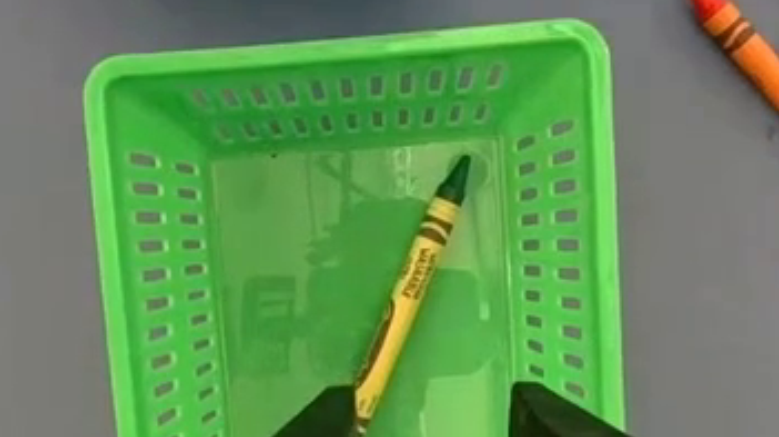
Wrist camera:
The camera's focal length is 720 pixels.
Which side, left or right, should the arm veer to avoid clipping the green tray at (134, 311)?
Answer: Right.
Suppose someone pokes the green tray at (134, 311) so it slides right in the picture; does it go toward the centre or away from the centre of the frame?
Answer: Toward the centre.
